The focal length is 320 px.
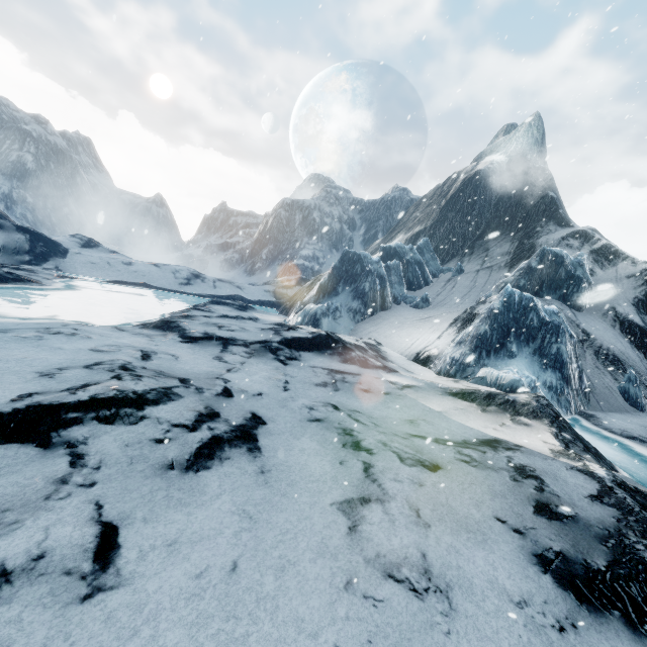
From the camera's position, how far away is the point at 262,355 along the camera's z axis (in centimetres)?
1310

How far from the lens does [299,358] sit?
44.7 feet

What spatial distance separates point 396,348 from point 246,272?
176 feet

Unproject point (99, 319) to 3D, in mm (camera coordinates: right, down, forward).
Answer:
(-11897, -188, 17188)

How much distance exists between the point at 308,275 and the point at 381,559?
56873 millimetres

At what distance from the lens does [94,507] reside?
4117 millimetres

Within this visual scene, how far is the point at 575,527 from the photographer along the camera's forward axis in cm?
548

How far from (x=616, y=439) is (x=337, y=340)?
40.9 ft

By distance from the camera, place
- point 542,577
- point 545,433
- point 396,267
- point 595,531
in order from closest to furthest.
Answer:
point 542,577 < point 595,531 < point 545,433 < point 396,267

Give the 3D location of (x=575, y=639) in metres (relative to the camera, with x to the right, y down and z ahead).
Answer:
(3.00, 3.76, 3.85)

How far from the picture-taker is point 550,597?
4332 millimetres

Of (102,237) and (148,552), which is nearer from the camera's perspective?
(148,552)

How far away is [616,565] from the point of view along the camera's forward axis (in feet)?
15.8

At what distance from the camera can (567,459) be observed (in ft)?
25.7

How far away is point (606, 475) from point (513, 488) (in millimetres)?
2525

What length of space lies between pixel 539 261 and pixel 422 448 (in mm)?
24113

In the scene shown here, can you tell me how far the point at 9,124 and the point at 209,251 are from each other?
157 ft

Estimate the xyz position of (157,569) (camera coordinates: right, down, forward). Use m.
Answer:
(-1.84, 2.73, 3.58)

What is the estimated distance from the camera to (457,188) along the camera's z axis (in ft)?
141

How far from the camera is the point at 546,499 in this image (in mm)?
6141

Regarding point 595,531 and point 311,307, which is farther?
point 311,307

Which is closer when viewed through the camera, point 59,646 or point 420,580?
point 59,646

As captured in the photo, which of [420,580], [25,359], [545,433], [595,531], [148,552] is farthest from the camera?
[545,433]
